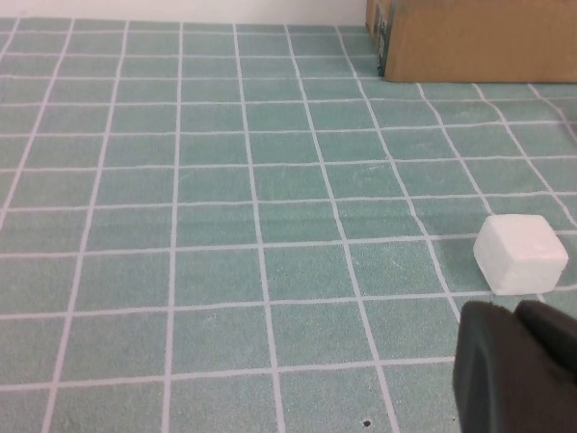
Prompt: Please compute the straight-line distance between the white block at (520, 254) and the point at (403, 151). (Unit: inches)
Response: 5.1 in

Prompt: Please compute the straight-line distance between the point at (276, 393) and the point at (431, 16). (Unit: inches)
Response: 12.1 in

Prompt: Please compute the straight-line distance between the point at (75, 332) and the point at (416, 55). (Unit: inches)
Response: 12.6 in

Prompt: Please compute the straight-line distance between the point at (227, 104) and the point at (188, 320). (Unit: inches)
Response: 8.0 in

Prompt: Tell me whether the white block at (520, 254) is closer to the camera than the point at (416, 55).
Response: Yes

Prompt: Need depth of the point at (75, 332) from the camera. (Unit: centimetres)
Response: 27.8 cm

